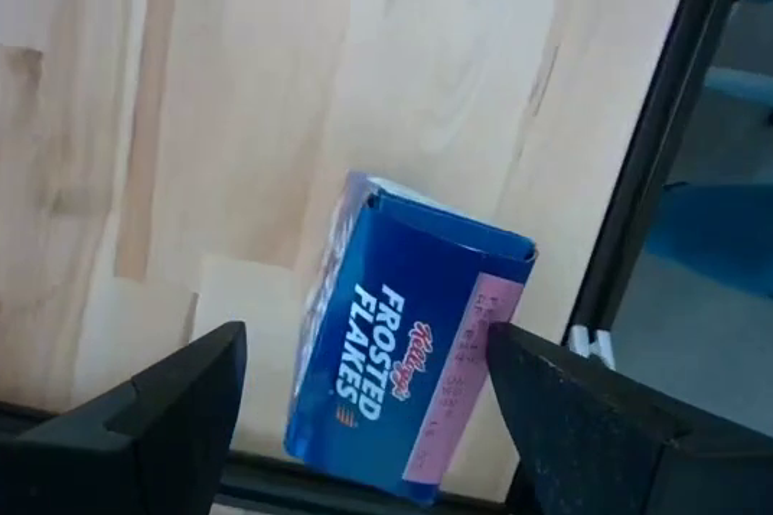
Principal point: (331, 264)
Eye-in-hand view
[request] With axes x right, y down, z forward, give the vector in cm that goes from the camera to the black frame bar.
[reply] [14.6, -3.6, 22.0]
